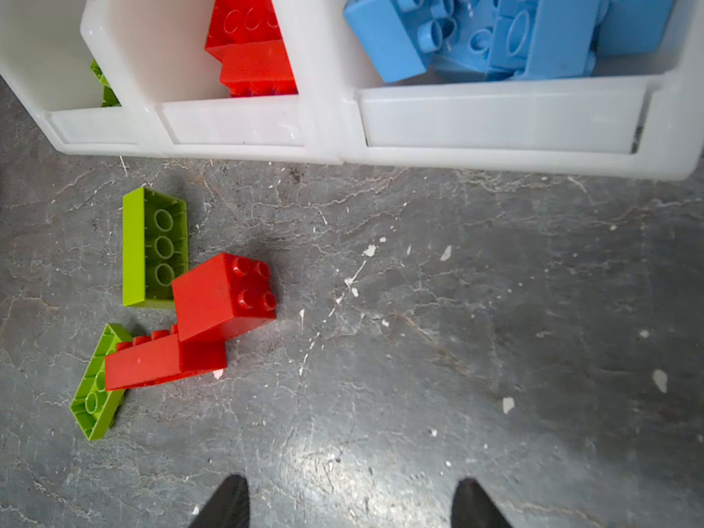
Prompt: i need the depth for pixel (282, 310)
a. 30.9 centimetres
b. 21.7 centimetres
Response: b.

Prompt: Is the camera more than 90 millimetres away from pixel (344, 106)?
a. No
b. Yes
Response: b.

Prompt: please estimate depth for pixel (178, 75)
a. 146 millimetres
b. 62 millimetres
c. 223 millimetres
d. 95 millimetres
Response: c.

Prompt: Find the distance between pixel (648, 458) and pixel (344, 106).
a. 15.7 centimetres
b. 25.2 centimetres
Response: a.

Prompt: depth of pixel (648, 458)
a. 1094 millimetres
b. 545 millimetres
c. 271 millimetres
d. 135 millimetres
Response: d.

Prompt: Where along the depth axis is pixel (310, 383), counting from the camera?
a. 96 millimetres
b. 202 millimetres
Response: b.

